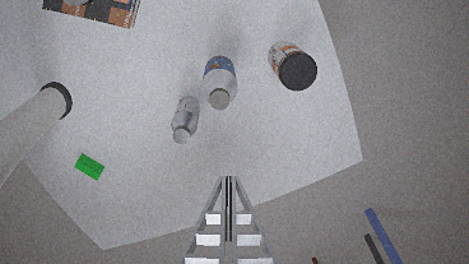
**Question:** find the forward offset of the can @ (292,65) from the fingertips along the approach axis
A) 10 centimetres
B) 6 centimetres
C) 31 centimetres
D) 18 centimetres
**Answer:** C

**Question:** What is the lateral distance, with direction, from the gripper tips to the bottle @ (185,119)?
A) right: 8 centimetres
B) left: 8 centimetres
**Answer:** B

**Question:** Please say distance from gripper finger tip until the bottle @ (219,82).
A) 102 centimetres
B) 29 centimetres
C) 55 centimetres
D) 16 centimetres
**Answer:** B

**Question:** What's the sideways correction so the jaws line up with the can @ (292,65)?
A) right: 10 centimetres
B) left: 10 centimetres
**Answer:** A

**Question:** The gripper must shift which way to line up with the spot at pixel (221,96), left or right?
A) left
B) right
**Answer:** A

